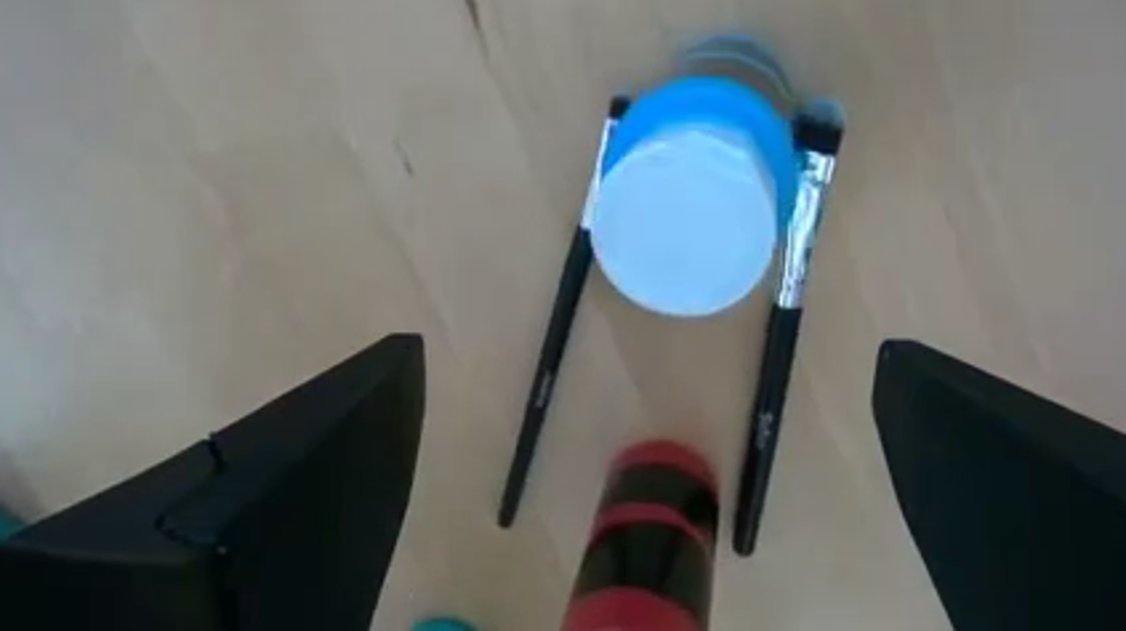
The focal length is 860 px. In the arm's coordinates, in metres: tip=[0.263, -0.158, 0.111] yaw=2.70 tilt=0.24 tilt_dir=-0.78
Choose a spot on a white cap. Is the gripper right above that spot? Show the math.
White cap: pixel (685, 203)
Going straight down, the gripper lands at: (666, 315)
Offset right in the image ≈ 0.003 m
Offset up in the image ≈ 0.017 m
Image right, in the arm's axes = (cos(yaw), sin(yaw)) = (cos(2.70), sin(2.70)) = (-0.904, 0.427)
Image up, in the arm's axes = (-sin(yaw), cos(yaw)) = (-0.427, -0.904)
Move = offset right × image right + offset up × image up = 0.003 × (-0.904, 0.427) + 0.017 × (-0.427, -0.904) = (-0.010, -0.014) m
Target = tip + move = (0.263, -0.158) + (-0.010, -0.014) = (0.253, -0.172) m
Length of the move = √((-0.010)² + (-0.014)²) = 0.017 m
Lined up (within 0.02 m)? 0.017 < 0.02, so yes
